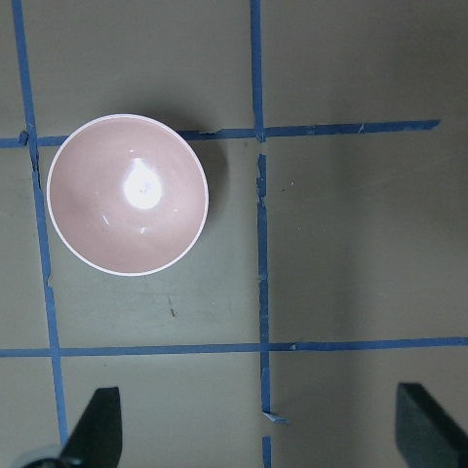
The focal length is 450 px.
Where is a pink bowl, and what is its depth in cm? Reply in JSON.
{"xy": [127, 194], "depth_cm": 47.7}
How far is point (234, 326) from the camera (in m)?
0.508
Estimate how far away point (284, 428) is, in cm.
53.0
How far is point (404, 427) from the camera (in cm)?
14.0
